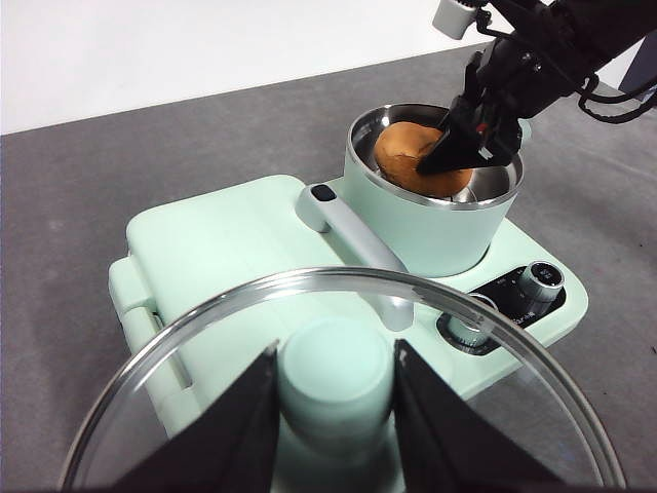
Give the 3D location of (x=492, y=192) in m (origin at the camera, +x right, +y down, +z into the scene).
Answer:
(0.147, -0.051, 0.441)

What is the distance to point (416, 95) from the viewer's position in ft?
2.568

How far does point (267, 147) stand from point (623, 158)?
1.762 ft

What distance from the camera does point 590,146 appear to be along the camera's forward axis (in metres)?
0.729

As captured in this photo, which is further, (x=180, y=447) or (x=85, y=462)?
(x=85, y=462)

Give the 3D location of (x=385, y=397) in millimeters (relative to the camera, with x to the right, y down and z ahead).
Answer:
(12, 36, 111)

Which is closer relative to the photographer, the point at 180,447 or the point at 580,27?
the point at 180,447

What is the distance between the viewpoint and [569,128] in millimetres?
763

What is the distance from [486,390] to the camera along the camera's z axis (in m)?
0.379

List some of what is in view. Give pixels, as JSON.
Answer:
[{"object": "clear glass lid", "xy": [206, 390]}]

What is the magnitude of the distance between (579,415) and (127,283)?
1.019ft

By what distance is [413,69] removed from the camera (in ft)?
2.800

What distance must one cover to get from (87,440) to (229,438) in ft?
0.300

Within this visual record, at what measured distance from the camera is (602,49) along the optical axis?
1.017ft

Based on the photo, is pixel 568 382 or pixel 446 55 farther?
pixel 446 55

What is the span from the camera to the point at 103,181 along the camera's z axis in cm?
54.5

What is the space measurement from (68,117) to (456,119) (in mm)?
517

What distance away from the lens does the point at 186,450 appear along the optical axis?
0.076 metres
